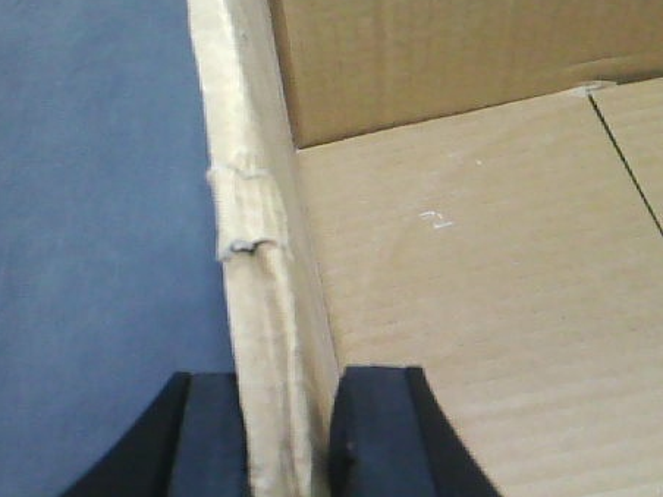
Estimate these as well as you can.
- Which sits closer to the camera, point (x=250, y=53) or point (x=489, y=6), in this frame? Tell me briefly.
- Point (x=250, y=53) is nearer the lens.
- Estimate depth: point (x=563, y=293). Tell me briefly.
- Roughly 30.4 cm from the viewpoint.
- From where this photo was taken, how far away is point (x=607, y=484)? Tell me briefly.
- Roughly 26.9 cm from the viewpoint.
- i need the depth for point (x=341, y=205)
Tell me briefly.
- I'd say 32.8 cm.
